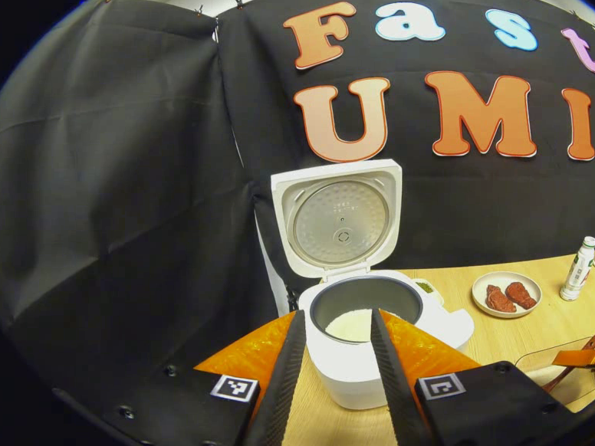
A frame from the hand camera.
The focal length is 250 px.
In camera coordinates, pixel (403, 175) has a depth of 69.2cm.
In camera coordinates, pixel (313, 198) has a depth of 41.9cm.
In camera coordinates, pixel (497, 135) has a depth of 48.8cm.
